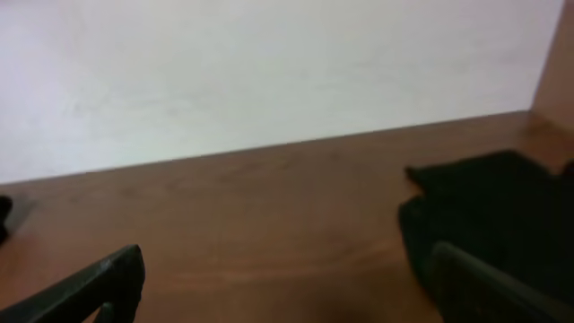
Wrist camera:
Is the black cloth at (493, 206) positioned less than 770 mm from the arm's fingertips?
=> yes
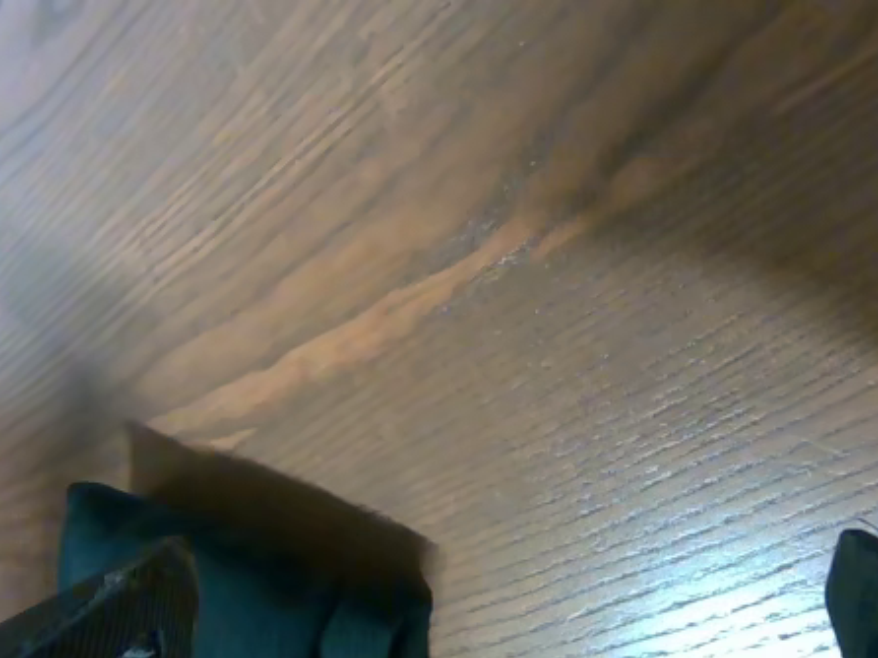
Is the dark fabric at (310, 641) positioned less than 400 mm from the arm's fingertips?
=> yes
